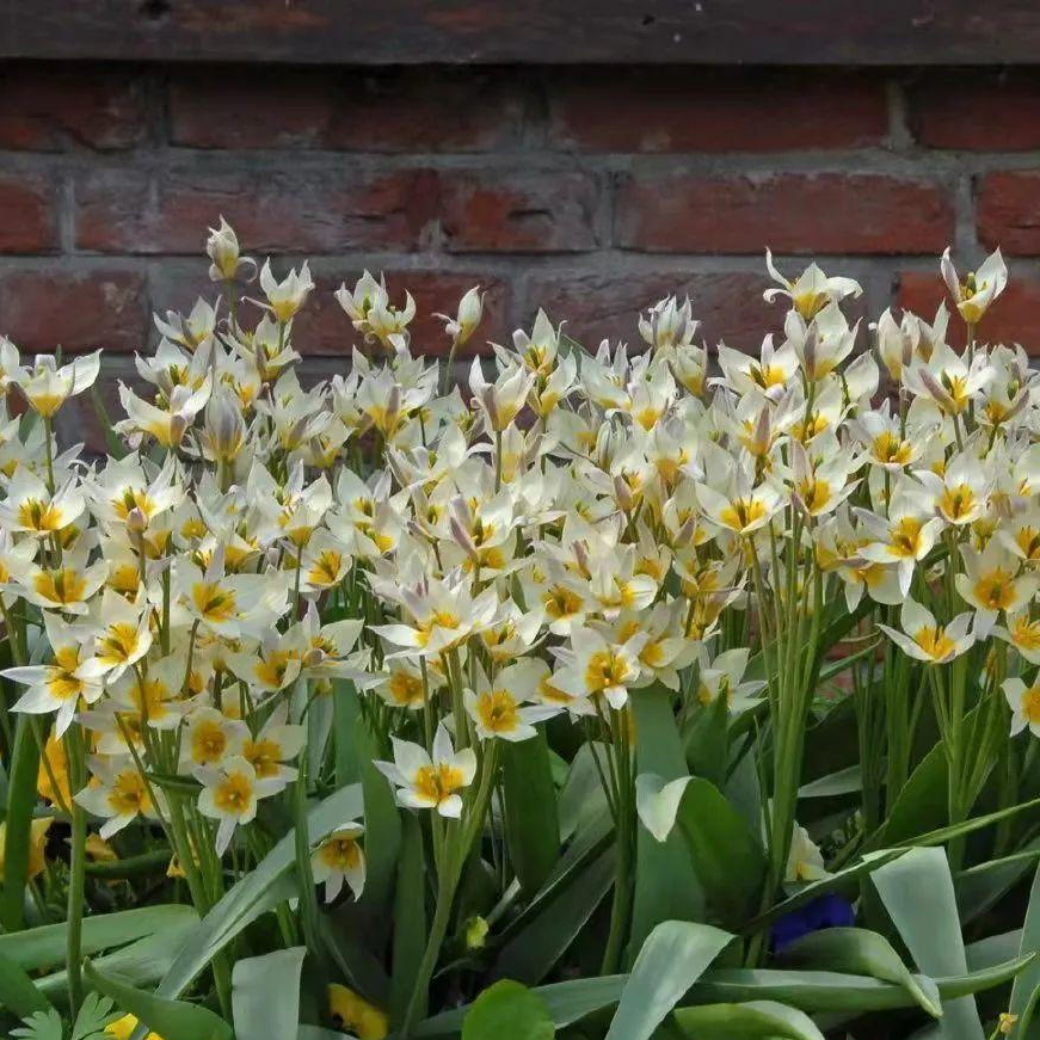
What's the distance between the blue flower located at x=811, y=920 and the broad green leaf located at x=749, y=988? (Unit: millimetres) 69 mm
When you look at this photo, can you tell me which of the two, the red brick located at x=254, y=211 or the broad green leaf located at x=749, y=988, is positioned farther away from the camera that took it? the red brick
Determine the length of the red brick located at x=254, y=211. (Unit: millimetres) 218 mm
